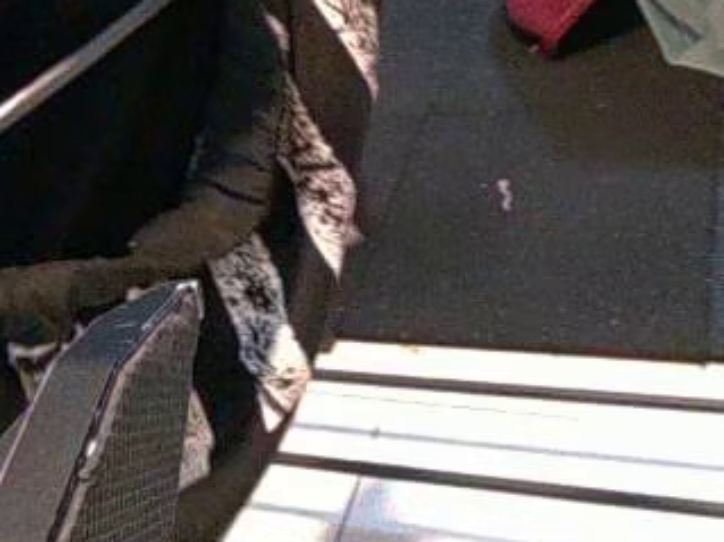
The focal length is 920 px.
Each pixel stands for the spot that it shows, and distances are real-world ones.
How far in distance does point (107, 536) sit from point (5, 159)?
340 millimetres

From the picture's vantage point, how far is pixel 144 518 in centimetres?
8.8

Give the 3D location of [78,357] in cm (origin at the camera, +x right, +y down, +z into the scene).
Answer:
(-2.7, 0.8, 9.1)

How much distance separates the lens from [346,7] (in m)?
0.47

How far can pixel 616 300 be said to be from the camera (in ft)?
3.54

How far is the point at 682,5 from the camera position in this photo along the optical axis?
36.8 cm

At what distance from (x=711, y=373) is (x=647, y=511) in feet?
0.54

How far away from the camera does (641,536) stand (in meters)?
0.89

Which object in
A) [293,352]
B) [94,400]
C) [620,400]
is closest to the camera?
[94,400]

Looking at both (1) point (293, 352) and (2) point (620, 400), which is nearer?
(1) point (293, 352)

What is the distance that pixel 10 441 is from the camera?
0.08 meters

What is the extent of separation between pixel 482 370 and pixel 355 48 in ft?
2.15

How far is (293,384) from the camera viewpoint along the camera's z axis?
0.52 meters

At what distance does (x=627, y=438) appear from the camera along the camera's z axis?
0.96 m

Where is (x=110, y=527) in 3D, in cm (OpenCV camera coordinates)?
(-2.1, 2.1, 8.0)

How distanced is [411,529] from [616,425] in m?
0.23

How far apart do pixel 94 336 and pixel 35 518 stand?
0.03 metres

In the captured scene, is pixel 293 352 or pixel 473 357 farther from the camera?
pixel 473 357

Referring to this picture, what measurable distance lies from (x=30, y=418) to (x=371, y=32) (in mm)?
439

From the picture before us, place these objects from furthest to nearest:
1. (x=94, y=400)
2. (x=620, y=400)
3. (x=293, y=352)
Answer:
1. (x=620, y=400)
2. (x=293, y=352)
3. (x=94, y=400)

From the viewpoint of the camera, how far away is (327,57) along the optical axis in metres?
0.46

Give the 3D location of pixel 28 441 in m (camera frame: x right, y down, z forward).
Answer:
(-0.028, 0.014, 0.081)

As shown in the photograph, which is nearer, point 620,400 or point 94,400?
point 94,400
